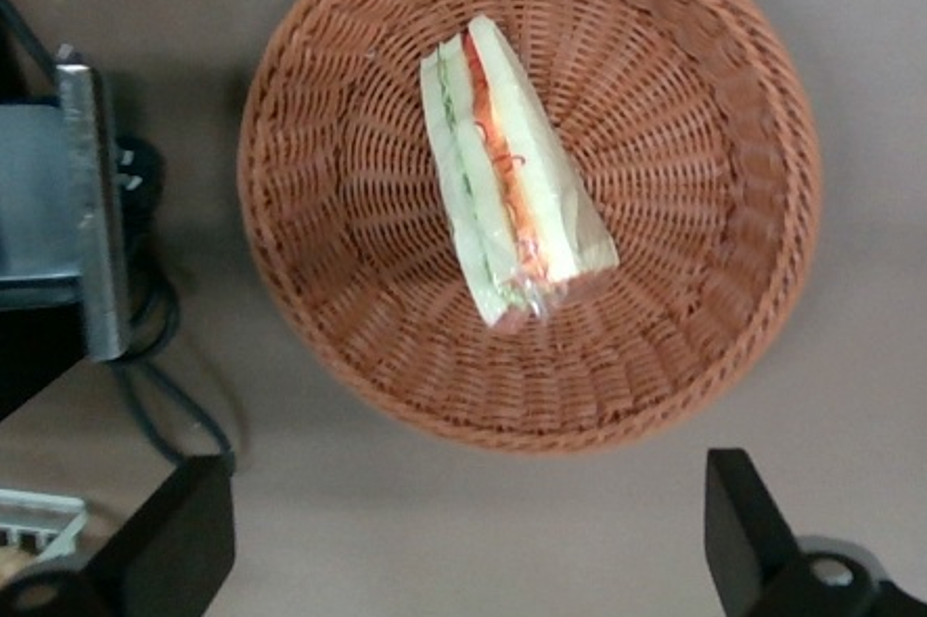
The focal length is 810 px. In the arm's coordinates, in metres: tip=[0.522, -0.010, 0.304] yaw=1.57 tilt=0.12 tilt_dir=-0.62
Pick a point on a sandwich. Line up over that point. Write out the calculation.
Sandwich: at (534, 243)
Spot straight below the gripper: (577, 194)
Error right in the image: about -0.017 m
Error up in the image: about -0.016 m
Image right, in the arm's axes = (cos(yaw), sin(yaw)) = (cos(1.57), sin(1.57)) = (0.001, 1.000)
Image up, in the arm's axes = (-sin(yaw), cos(yaw)) = (-1.000, 0.001)
Move = error right * image right + error up * image up = -0.017 * (0.001, 1.000) + (-0.016) * (-1.000, 0.001) = (0.016, -0.017) m
New position = tip + move = (0.522, -0.010) + (0.016, -0.017) = (0.538, -0.027) m
Length of the move = sqrt(0.016^2 + (-0.017)^2) = 0.023 m
Lined up before the move (within 0.02 m)? 0.023 >= 0.02, so no
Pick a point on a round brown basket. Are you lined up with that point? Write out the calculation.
Round brown basket: at (664, 80)
Spot straight below the gripper: (577, 194)
Error right in the image: about 0.041 m
Error up in the image: about 0.040 m
Image right, in the arm's axes = (cos(yaw), sin(yaw)) = (cos(1.57), sin(1.57)) = (0.001, 1.000)
Image up, in the arm's axes = (-sin(yaw), cos(yaw)) = (-1.000, 0.001)
Move = error right * image right + error up * image up = 0.041 * (0.001, 1.000) + 0.040 * (-1.000, 0.001) = (-0.040, 0.041) m
New position = tip + move = (0.522, -0.010) + (-0.040, 0.041) = (0.482, 0.031) m
Length of the move = sqrt((-0.040)^2 + 0.041^2) = 0.057 m
Lined up (within 0.02 m)? 0.057 >= 0.02, so no
